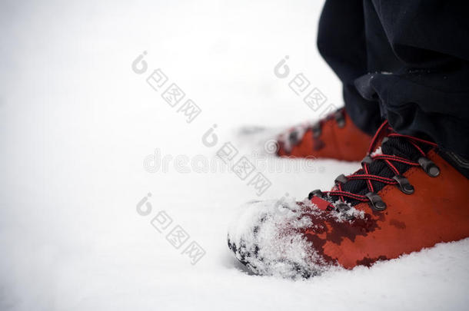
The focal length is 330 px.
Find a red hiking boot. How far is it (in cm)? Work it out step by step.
Position in the image: (326, 139)
Opposite edges: (277, 142), (370, 137)
Size in pixels = sqrt((370 - 277)^2 + (142 - 137)^2) = 93 px
True size ≈ 14.5 cm
Distance from the camera = focal length * true size / size in pixels = 330 * 14.5 / 93 = 51.5 cm
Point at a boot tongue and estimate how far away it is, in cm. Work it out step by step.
Position in the image: (383, 167)
Opposite edges: (333, 200), (423, 143)
Size in pixels = sqrt((423 - 333)^2 + (200 - 143)^2) = 107 px
True size ≈ 11.4 cm
Distance from the camera = focal length * true size / size in pixels = 330 * 11.4 / 107 = 35.2 cm
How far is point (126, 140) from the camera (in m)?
0.574
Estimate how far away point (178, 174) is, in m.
0.499
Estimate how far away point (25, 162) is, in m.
0.504
